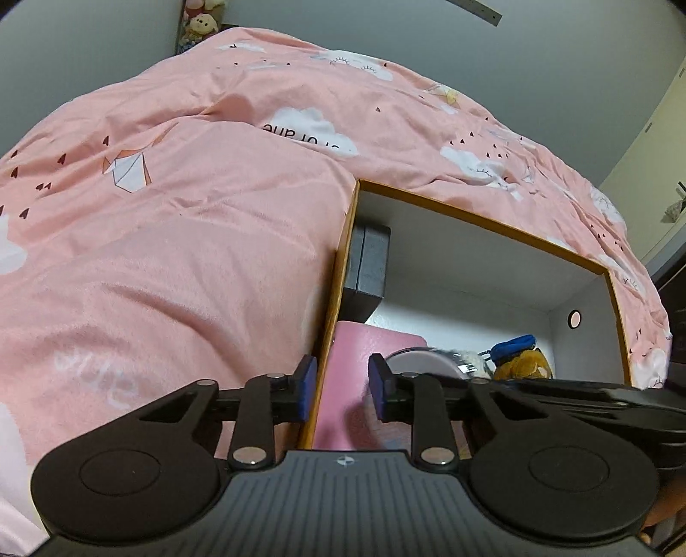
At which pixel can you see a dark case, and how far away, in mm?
(368, 261), 260 mm

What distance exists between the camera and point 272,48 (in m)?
0.747

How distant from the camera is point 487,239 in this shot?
281mm

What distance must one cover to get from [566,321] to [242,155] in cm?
43.7

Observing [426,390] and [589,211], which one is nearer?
[426,390]

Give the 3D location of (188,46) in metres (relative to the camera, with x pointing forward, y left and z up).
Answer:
(1.352, 0.949, 1.462)

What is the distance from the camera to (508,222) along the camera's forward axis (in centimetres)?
49.1

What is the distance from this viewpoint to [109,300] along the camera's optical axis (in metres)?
0.128

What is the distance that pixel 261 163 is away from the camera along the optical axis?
32.8 centimetres

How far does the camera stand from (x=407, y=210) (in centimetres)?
26.9

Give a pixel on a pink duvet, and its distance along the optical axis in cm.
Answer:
(171,256), 16.9 cm

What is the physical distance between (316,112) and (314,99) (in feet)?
0.081

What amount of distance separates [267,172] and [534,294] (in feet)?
1.119

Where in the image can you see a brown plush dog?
(520,364)

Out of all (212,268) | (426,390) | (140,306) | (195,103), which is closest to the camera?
(426,390)

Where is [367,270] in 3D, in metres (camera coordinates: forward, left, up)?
(0.255, -0.018, 0.014)

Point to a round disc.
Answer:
(424, 364)

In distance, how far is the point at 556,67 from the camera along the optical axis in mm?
1378

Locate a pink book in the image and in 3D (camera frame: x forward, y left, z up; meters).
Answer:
(355, 385), at (0.225, -0.008, -0.072)

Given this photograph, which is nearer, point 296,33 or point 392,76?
point 392,76

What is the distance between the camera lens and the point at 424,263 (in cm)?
32.7

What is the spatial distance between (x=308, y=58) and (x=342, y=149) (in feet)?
1.745
